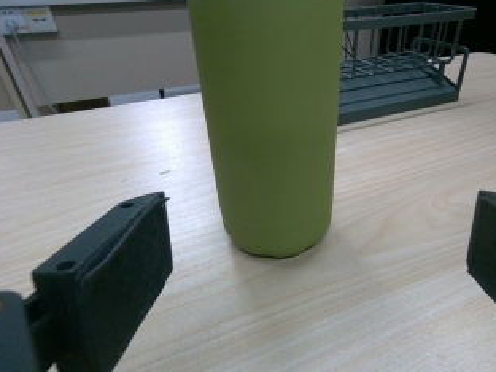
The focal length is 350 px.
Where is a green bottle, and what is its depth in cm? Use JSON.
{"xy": [266, 32], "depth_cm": 13.8}
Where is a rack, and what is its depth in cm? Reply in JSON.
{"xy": [395, 85], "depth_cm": 41.4}
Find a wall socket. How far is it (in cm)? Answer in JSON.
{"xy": [31, 19], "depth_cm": 120.6}
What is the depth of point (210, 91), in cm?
16.0
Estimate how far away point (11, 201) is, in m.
0.26
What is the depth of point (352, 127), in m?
0.36
